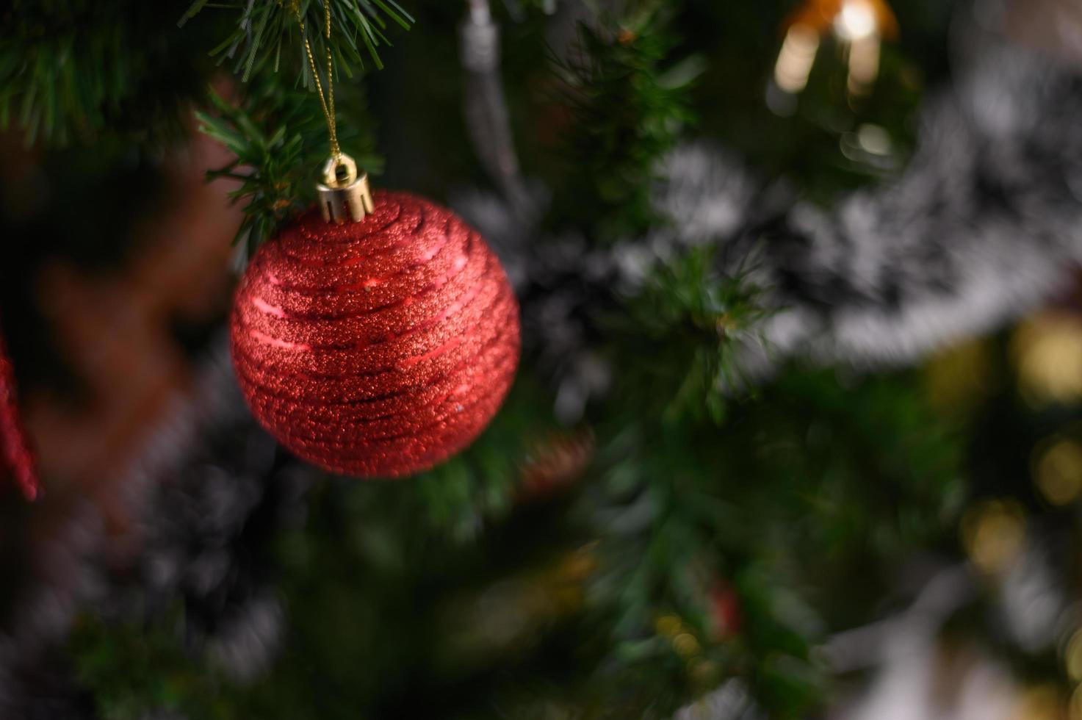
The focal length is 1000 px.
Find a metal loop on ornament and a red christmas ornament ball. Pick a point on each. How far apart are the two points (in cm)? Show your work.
Metal loop on ornament: at (344, 192), depth ≈ 20.9 cm
Red christmas ornament ball: at (377, 337), depth ≈ 20.7 cm
Difference across the image ≈ 3.1 cm
Depth difference = 20.9 − 20.7 = 0.2 cm
Distance = √(difference across the image² + depth difference²) = √(3.1² + 0.2²) = 3.1 cm
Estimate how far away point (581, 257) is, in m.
0.288
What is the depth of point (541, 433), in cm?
31.1
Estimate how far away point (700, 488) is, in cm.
28.8
